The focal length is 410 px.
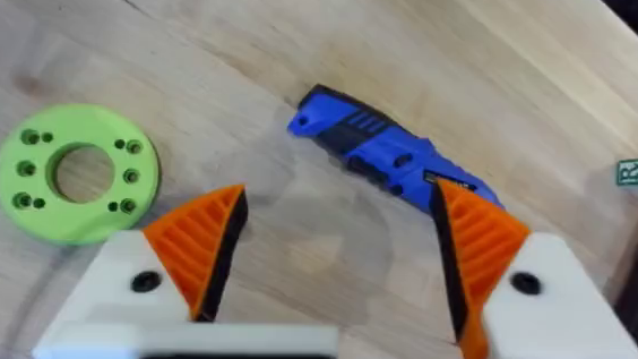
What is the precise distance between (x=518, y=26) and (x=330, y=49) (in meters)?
0.22

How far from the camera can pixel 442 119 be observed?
1.258 ft

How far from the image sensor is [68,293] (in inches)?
10.63

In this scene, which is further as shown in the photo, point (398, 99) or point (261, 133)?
point (398, 99)

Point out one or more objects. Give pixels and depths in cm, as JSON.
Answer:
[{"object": "green disc", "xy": [77, 171], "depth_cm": 27.2}, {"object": "utility knife", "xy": [382, 152], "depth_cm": 29.8}]

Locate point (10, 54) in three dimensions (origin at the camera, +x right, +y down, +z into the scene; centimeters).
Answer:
(-19.8, -8.0, 26.7)

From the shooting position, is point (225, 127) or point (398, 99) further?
point (398, 99)

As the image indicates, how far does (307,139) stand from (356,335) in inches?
6.47

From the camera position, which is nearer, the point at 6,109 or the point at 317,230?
the point at 6,109

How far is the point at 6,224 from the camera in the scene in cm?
26.1

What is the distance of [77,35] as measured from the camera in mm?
282

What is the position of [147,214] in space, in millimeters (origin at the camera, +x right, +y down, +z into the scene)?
(-119, 24, 289)

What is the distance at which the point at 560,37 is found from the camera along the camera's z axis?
44.5 centimetres

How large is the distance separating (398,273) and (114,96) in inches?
10.25

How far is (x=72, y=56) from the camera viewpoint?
280 millimetres

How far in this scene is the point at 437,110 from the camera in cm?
38.2

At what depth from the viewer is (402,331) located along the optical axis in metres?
0.35

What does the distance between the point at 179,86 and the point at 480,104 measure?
0.28 meters
